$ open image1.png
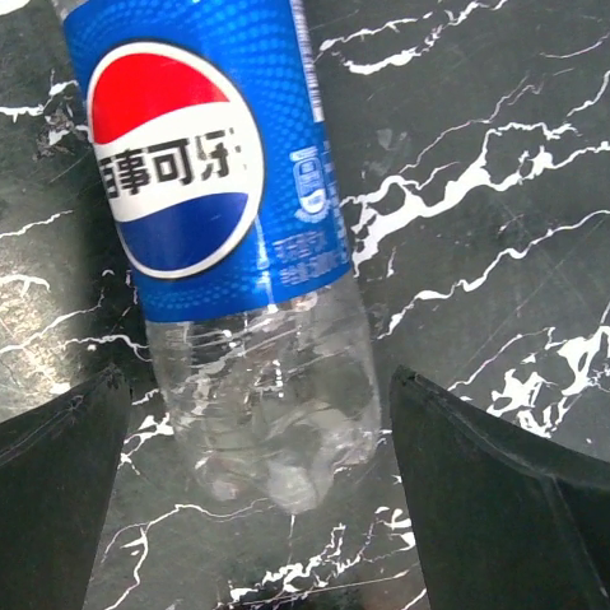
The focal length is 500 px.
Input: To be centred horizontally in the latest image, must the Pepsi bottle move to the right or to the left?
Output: right
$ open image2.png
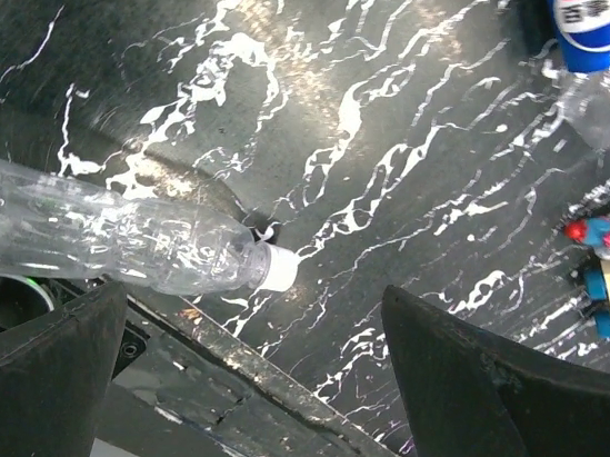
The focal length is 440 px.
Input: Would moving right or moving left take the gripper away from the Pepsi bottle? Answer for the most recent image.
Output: left
